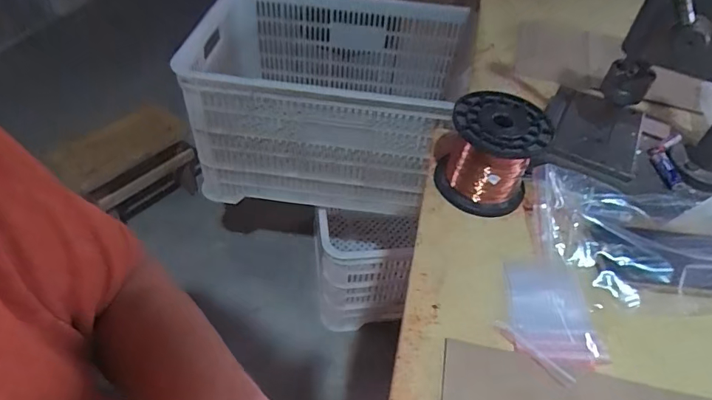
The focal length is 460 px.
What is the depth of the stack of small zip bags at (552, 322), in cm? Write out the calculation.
Edge pixels: (517, 261), (569, 385)
Real size ≈ 11.5 cm
Size in the image = √((569 − 517)² + (385 − 261)²) = 134 px
Depth = focal length × real size / size in the image = 460 × 11.5 / 134 = 39.5 cm
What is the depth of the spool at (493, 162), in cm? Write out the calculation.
Edge pixels: (516, 95), (461, 210)
Real size ≈ 13.3 cm
Size in the image = √((516 − 461)² + (210 − 95)²) = 127 px
Depth = focal length × real size / size in the image = 460 × 13.3 / 127 = 48.2 cm
